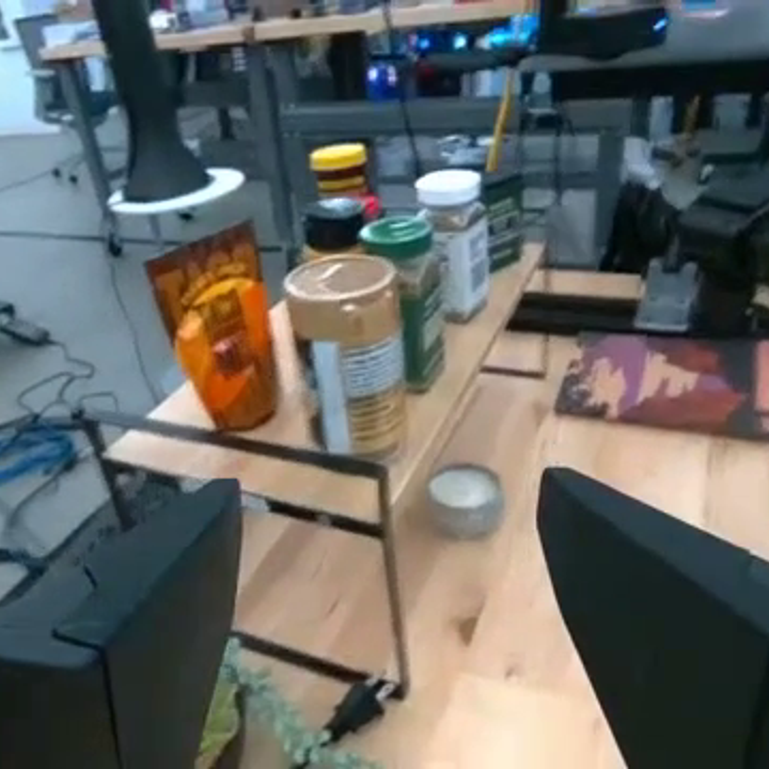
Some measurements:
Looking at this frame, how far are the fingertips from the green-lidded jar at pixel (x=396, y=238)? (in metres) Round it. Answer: 0.32
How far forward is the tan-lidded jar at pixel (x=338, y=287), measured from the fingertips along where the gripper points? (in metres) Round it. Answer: 0.25
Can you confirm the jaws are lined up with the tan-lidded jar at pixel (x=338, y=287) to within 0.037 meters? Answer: yes
